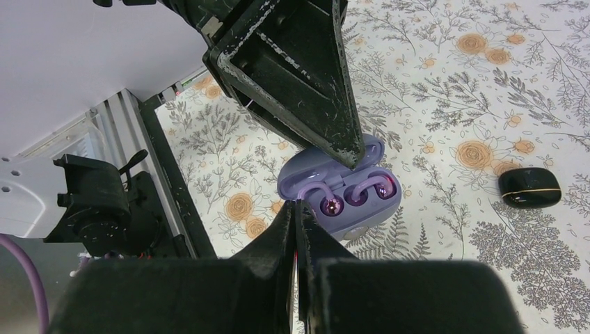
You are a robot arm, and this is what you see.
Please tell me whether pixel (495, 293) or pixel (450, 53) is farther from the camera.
pixel (450, 53)
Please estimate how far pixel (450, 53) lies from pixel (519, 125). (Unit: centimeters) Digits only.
14.2
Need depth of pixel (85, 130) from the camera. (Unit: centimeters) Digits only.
54.4
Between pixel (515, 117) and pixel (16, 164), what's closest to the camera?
pixel (16, 164)
